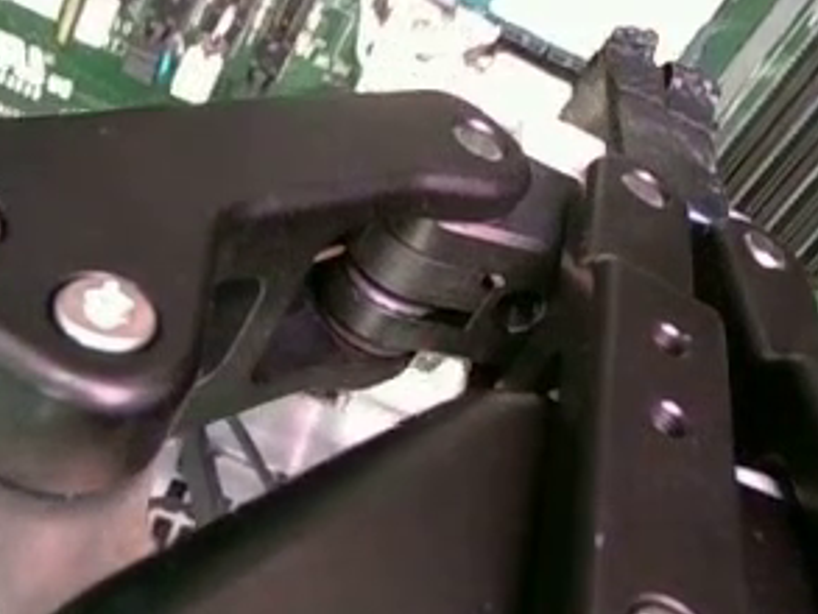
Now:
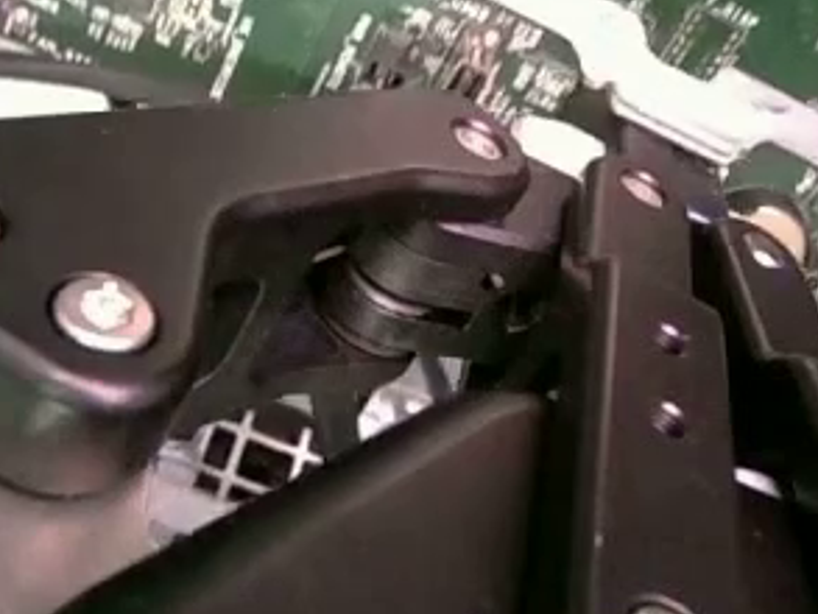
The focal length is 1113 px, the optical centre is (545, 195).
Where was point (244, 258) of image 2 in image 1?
on the gripper
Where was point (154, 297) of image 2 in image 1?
on the gripper
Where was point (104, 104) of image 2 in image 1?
hidden
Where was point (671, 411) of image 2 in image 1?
on the gripper
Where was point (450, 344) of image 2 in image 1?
on the gripper
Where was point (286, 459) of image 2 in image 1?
hidden
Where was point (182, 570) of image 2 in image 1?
on the gripper
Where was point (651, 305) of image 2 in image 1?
on the gripper
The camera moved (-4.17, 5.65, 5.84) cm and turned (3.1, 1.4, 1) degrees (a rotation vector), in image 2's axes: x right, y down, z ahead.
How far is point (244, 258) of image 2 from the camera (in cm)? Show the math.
Match in image 1: it moves with the camera, so can't triangulate
Estimated depth ≈ 9.3 cm
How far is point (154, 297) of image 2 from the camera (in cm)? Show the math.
Match in image 1: it moves with the camera, so can't triangulate
Estimated depth ≈ 7.4 cm
